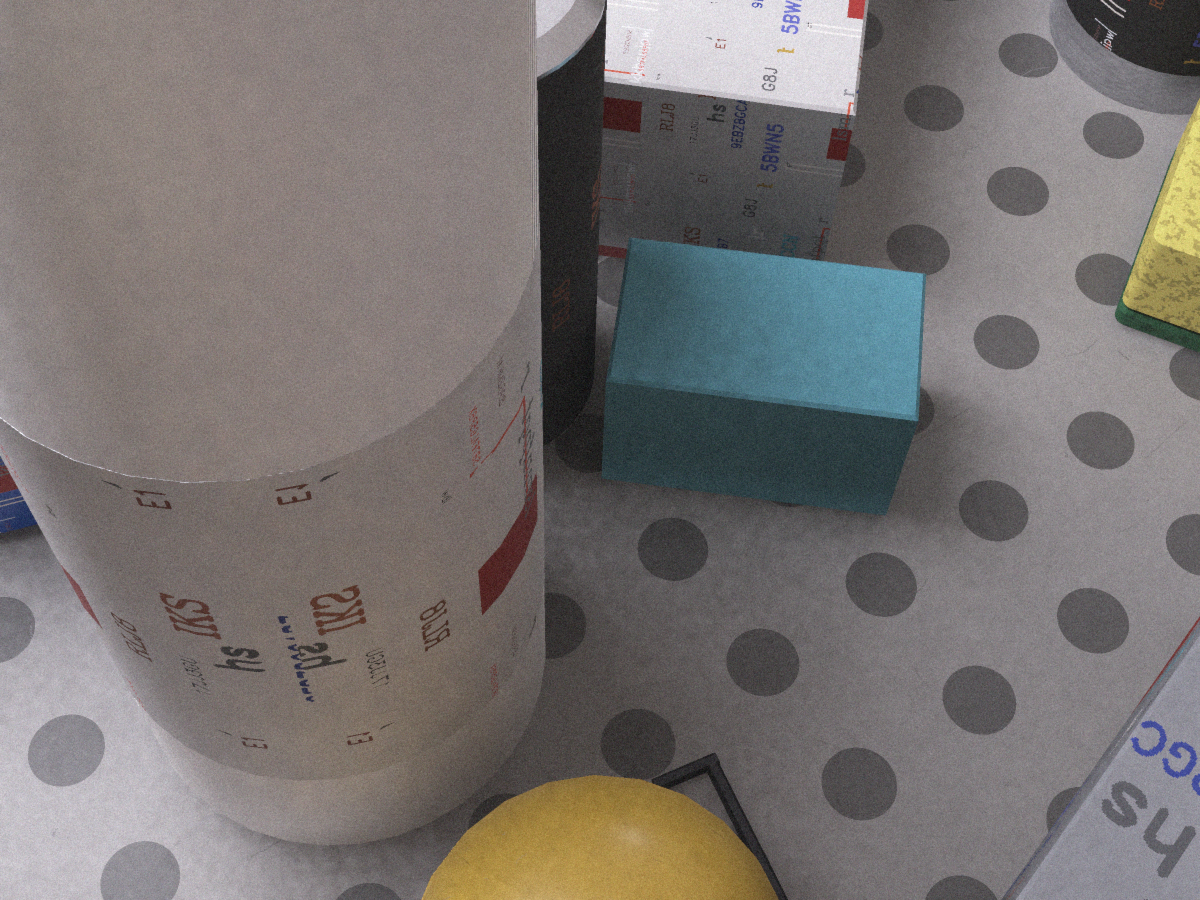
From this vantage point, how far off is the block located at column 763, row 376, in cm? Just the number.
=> 37.1
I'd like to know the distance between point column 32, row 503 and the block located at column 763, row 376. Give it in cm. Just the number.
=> 16.3
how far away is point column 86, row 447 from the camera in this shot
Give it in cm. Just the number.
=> 22.6
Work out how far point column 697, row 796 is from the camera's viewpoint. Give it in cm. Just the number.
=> 37.0
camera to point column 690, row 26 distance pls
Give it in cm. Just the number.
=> 39.2
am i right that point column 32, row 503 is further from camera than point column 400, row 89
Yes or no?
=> Yes.
